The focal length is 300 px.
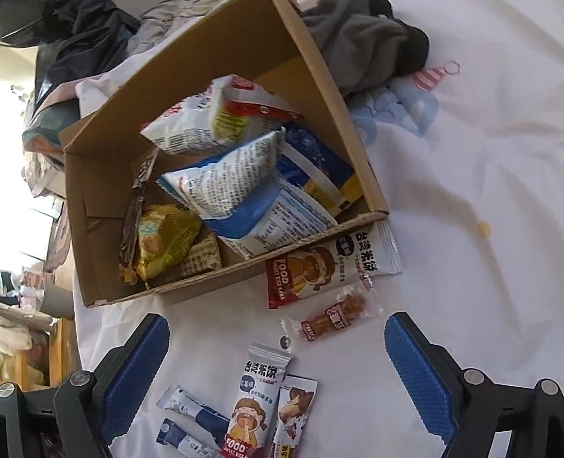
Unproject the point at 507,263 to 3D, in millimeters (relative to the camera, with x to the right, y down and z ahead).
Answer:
(142, 21, 149)

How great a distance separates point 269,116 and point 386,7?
0.207m

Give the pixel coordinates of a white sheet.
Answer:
[531, 155]

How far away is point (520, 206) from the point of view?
0.498ft

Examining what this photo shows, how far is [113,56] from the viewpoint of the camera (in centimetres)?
64.2

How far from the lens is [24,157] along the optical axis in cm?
69.0

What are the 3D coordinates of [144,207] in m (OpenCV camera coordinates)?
(-0.148, -0.024, 0.298)

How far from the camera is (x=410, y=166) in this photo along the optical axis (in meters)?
0.213

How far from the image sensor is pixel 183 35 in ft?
0.610

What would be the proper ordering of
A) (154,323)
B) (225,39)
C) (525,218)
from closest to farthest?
(154,323), (525,218), (225,39)

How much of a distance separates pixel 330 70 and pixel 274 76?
54 mm

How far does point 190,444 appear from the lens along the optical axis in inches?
8.11

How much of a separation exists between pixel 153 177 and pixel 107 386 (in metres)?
0.265

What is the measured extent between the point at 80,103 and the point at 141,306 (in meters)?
0.487

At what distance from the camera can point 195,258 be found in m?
0.286

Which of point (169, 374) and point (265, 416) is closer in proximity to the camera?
point (265, 416)

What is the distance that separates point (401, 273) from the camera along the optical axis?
191 mm

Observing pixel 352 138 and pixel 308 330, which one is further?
pixel 308 330
